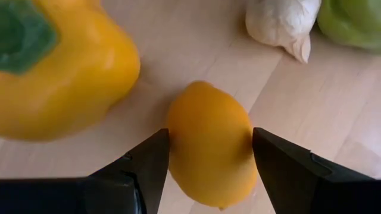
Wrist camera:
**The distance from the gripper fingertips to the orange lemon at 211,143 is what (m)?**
Around 0.010 meters.

